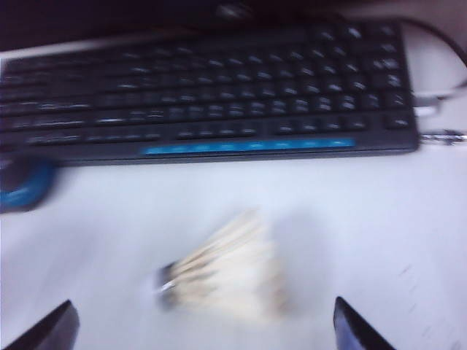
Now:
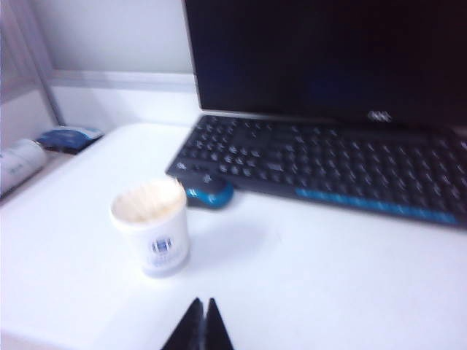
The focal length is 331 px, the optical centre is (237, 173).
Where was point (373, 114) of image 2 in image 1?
[224, 9]
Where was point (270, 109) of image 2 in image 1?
[84, 31]
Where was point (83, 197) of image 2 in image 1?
out of view
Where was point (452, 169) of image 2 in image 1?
[342, 69]
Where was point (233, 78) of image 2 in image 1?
out of view
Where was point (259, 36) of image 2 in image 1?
out of view
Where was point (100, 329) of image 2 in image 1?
out of view
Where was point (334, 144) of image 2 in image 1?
[188, 67]
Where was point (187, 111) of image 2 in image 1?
out of view
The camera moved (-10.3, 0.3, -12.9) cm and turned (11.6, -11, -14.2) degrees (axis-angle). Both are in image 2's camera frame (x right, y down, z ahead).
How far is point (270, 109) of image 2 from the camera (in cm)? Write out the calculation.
Same point in image 1: (84, 31)
Lens distortion: small
Corrected for the turn = (84, 31) rotated by (-11.6, 11, 14.2) degrees = (189, 89)
Shift in x = 189 - 270 = -81 px
Pixels from centre = 189 - 237 = -48 px
Depth = (focal length · move right - pixels from centre · move ahead) / shift = (331 · (-10.3) - (-48) · (-12.9)) / (-81) = (-3409.3 - 619.2) / (-81) = -4028.5 / (-81) = 49.7 cm
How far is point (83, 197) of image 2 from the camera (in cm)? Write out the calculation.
Same point in image 1: out of view, so can't triangulate
Estimated depth ≈ 51.2 cm
